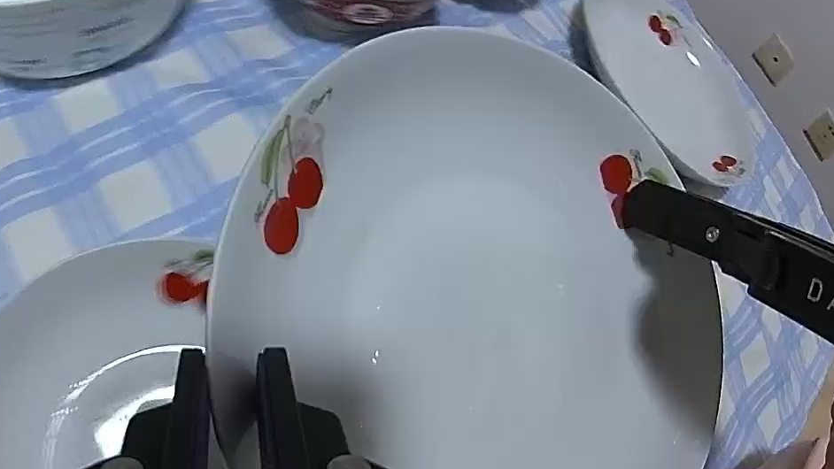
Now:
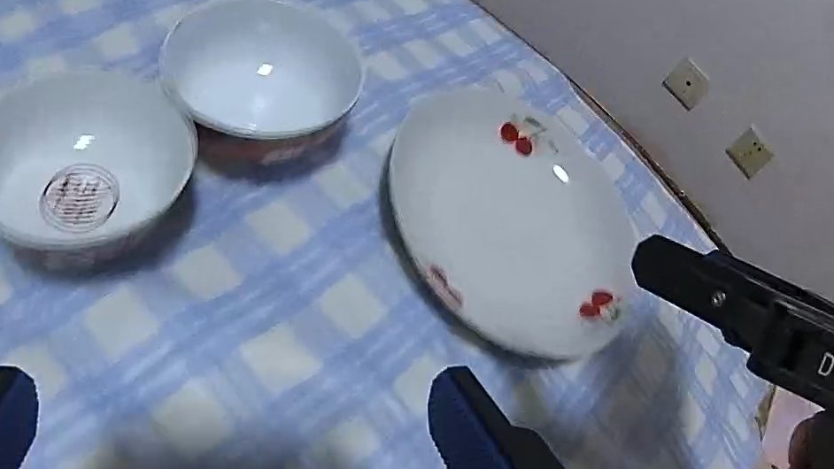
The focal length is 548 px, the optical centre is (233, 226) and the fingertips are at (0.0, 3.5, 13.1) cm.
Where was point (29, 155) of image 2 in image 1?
out of view
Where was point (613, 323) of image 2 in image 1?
[739, 177]
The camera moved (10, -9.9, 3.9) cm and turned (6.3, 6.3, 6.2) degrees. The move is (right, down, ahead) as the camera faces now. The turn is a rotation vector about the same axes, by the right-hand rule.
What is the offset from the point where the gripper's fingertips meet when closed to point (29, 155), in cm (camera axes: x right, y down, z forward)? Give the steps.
Match in image 1: out of view, so can't triangulate
Depth by eye ~ 28.3 cm
Right of the camera ~ -11.2 cm
Down from the camera ~ -3.9 cm
Offset = (right, down, depth) - fingertips = (-11.2, -3.9, 28.3) - (0.0, 3.5, 13.1) = (-11.2, -7.4, 15.2) cm
Is that point where the fingertips would close? no
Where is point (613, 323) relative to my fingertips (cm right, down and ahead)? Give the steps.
Match in image 1: (739, 177)
Lens distortion: too large to triangulate
Depth by eye ~ 26.6 cm
Right of the camera ~ 22.8 cm
Down from the camera ~ 5.8 cm
Offset = (right, down, depth) - fingertips = (22.8, 5.8, 26.6) - (0.0, 3.5, 13.1) = (22.8, 2.3, 13.5) cm
Is that point where the fingertips would close? no
